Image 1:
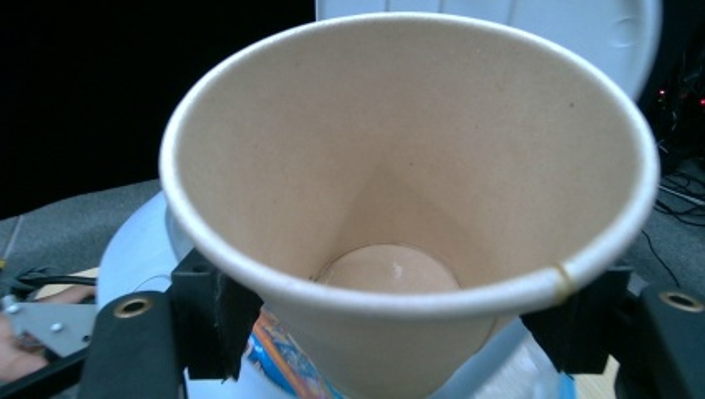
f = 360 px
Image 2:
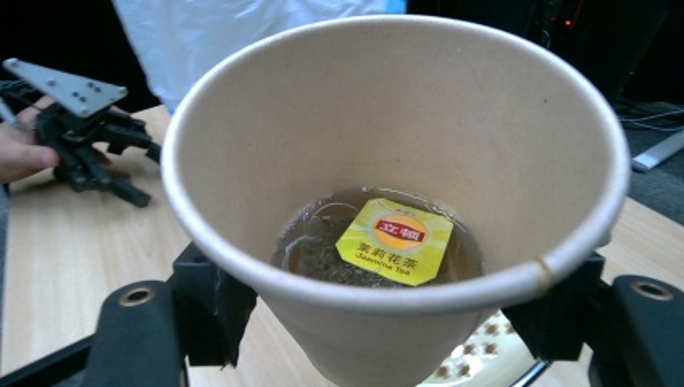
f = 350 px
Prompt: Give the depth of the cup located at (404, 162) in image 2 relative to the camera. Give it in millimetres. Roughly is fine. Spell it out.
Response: one hundred twenty-six millimetres

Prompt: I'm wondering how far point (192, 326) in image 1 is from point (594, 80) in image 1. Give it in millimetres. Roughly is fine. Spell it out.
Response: ninety-two millimetres

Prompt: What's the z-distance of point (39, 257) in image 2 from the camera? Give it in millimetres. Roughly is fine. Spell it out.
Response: three hundred fifty-seven millimetres

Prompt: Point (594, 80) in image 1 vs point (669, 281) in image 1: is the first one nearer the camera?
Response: yes

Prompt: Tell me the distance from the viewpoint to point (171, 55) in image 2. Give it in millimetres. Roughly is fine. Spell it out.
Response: two hundred fifty-nine millimetres

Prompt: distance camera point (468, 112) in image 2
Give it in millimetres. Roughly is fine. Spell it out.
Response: ninety-four millimetres

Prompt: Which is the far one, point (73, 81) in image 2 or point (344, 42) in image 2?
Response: point (73, 81) in image 2

